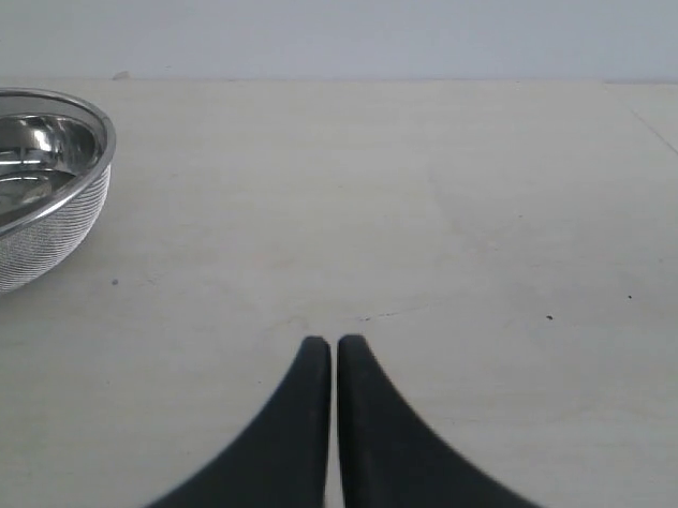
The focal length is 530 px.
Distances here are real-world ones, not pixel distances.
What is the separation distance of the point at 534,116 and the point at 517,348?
1.153 feet

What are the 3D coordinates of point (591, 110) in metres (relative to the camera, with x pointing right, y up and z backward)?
(0.287, 0.163, -0.600)

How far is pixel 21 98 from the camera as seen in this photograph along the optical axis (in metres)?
0.416

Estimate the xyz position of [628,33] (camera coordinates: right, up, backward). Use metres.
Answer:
(0.353, 0.269, -0.641)

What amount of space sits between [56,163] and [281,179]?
0.180m

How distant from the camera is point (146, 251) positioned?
0.393 m

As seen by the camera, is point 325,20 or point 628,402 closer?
point 628,402

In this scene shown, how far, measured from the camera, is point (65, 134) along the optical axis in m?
0.409

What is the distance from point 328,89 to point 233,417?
0.451m

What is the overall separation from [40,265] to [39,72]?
1.356ft

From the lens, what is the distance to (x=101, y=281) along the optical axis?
0.368 meters

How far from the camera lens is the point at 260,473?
0.069 metres

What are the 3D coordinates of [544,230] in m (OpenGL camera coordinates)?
(0.164, 0.019, -0.424)

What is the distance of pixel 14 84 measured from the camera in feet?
2.035

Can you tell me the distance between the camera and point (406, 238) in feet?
1.355

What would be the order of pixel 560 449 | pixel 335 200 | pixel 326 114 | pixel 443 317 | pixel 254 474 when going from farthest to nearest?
pixel 326 114, pixel 335 200, pixel 443 317, pixel 560 449, pixel 254 474

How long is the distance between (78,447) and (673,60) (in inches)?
29.94

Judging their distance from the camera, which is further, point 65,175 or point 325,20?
point 325,20

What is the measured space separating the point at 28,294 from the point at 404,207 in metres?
0.285

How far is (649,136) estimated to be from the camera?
0.552 metres

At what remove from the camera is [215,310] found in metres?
0.348

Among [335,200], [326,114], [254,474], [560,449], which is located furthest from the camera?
[326,114]

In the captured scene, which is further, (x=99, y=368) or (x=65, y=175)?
(x=65, y=175)
